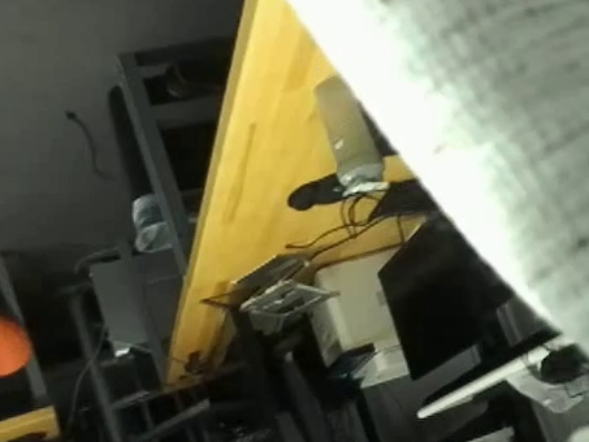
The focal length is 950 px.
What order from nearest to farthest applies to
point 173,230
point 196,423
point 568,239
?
point 568,239 < point 173,230 < point 196,423

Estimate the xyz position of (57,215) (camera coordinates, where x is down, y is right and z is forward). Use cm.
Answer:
(-1.7, -105.7, 470.8)

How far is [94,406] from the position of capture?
4.936 m

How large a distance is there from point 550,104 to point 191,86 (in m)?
3.591

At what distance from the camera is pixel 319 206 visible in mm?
2822

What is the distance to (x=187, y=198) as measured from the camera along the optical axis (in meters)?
3.531

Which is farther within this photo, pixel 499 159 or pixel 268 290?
pixel 268 290

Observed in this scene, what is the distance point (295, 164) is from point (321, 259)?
2.981ft

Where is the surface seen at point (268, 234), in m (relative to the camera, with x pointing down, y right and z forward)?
(0.043, -0.073, 2.974)

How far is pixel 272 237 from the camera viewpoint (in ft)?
9.880

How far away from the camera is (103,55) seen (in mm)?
3480

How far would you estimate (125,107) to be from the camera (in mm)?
3732

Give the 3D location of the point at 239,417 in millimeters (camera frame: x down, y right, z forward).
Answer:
(908, -244, 4473)

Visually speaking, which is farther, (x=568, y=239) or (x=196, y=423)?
(x=196, y=423)

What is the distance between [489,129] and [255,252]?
3.006 metres

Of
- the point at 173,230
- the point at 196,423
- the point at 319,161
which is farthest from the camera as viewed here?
the point at 196,423

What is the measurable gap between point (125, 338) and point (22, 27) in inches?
68.37

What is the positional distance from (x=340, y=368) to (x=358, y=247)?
2.040 ft

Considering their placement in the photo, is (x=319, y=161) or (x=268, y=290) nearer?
(x=319, y=161)

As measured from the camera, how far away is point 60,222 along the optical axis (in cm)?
478.8

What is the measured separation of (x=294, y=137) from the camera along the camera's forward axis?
2263mm

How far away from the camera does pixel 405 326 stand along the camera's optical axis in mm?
3262

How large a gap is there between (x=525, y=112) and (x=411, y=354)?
3204mm
